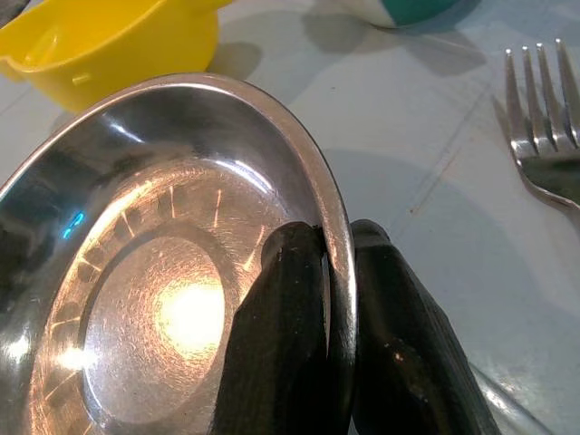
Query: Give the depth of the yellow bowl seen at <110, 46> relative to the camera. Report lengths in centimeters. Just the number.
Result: 14.6
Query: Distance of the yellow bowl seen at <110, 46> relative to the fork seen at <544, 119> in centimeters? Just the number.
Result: 16.4
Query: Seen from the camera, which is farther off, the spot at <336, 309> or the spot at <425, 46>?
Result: spot at <425, 46>
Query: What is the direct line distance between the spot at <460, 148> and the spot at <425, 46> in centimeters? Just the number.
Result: 6.1
